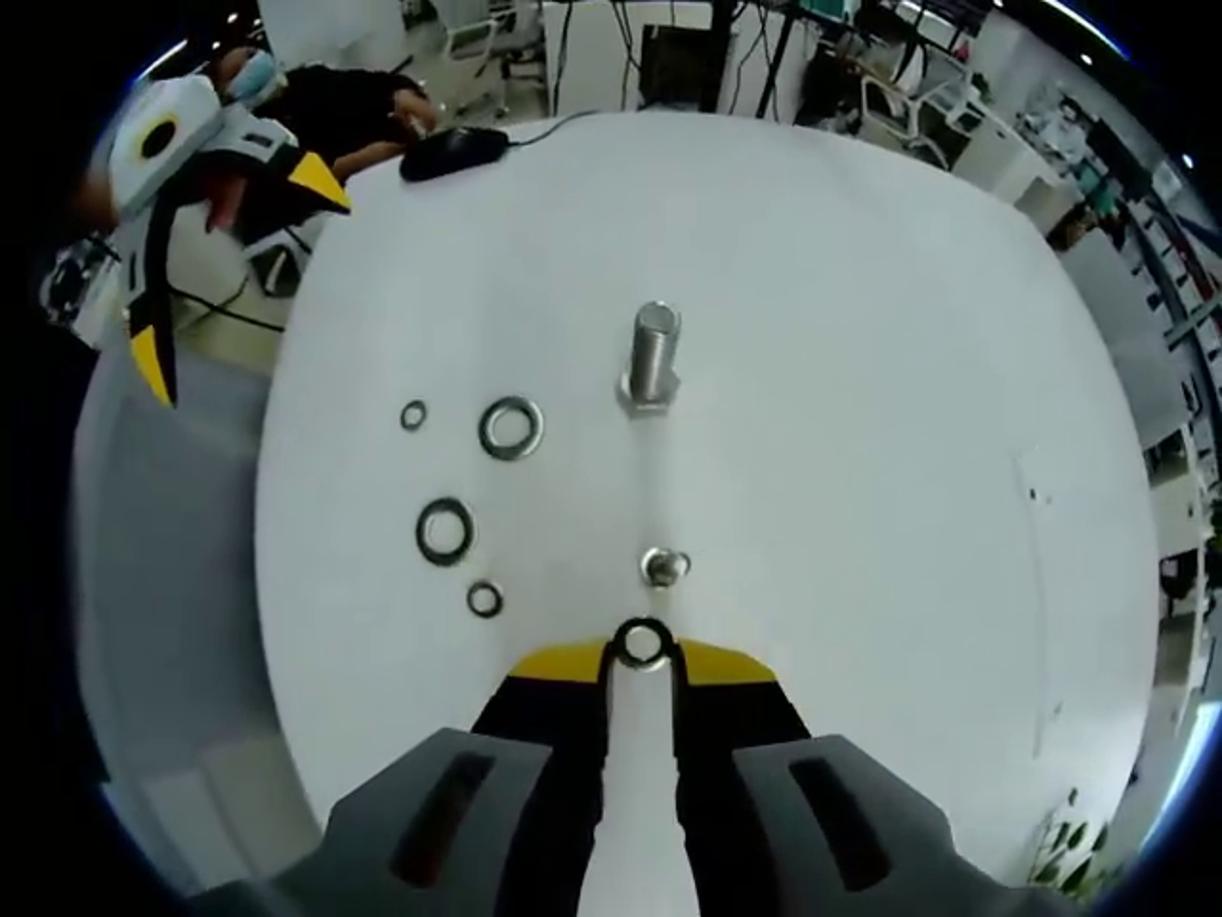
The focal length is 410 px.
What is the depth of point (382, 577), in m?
0.181
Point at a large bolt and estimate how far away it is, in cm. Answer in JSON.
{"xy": [653, 360], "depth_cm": 16.8}
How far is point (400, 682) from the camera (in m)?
0.165
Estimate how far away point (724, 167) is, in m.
0.283
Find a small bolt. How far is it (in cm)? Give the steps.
Location: (665, 564)
Edge pixels: (640, 567), (690, 567)
Apparent span = 690 - 640 = 50 px
Actual span ≈ 2.4 cm
Depth = focal length · actual span / apparent span = 410 · 2.4 / 50 = 19.7 cm
